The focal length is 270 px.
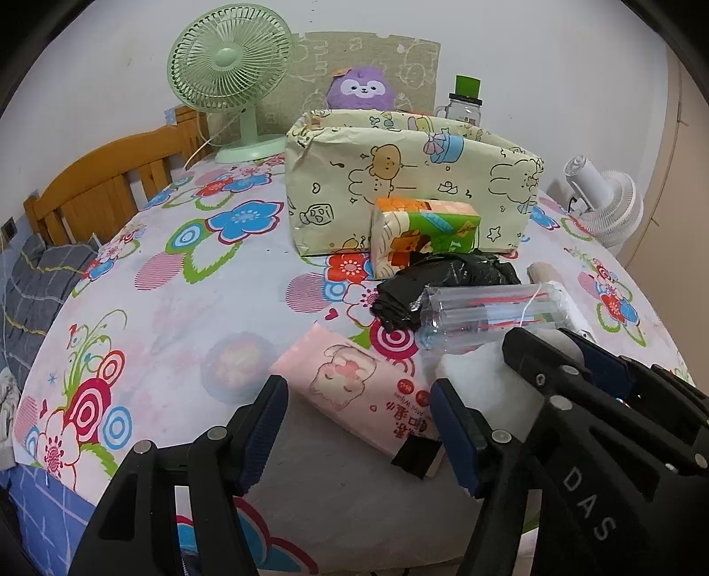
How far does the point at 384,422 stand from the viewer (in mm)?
114

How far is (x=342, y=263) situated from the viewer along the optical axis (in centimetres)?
20.6

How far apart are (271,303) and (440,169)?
14.5cm

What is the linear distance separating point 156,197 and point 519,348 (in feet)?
1.663

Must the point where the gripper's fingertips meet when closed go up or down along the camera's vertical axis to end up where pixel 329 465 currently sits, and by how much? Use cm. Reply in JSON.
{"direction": "down", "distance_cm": 3.6}

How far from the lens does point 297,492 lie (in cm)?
9.9

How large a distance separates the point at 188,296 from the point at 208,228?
10.5 centimetres

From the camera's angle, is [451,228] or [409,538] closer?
[409,538]

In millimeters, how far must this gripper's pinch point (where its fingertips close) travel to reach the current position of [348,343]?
22

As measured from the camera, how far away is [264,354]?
148 mm

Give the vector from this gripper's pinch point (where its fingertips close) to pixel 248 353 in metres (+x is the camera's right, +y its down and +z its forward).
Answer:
(-0.063, -0.009, 0.017)

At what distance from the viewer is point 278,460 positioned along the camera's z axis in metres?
0.108

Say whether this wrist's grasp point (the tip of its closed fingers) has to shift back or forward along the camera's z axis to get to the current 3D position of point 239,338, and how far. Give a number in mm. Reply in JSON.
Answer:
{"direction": "forward", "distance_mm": 25}

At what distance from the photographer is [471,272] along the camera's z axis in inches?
5.80

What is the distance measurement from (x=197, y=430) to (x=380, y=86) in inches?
24.72

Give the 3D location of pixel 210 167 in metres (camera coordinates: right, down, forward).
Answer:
(-0.284, -0.275, 0.420)

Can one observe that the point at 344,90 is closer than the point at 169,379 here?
No

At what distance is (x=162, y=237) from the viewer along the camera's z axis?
0.241 meters

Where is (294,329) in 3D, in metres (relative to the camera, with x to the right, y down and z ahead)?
(-0.038, 0.012, 0.161)

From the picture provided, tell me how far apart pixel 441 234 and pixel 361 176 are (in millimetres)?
65

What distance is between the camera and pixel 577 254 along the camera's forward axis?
0.802 ft

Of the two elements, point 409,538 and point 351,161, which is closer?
point 409,538

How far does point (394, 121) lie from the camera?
0.252 meters

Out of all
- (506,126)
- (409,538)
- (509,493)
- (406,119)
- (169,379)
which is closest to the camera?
(509,493)

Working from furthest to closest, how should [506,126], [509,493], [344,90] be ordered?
1. [506,126]
2. [344,90]
3. [509,493]

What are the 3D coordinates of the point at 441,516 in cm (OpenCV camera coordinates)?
(3.7, 9.1, 9.1)

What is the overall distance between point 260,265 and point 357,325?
95 mm
